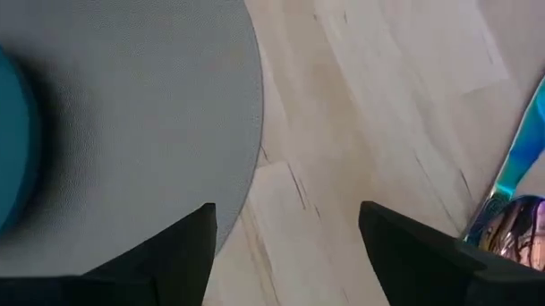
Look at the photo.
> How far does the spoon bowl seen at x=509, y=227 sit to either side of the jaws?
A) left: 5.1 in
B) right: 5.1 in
B
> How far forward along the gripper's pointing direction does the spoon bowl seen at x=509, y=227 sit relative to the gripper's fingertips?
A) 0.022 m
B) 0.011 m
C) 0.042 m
C
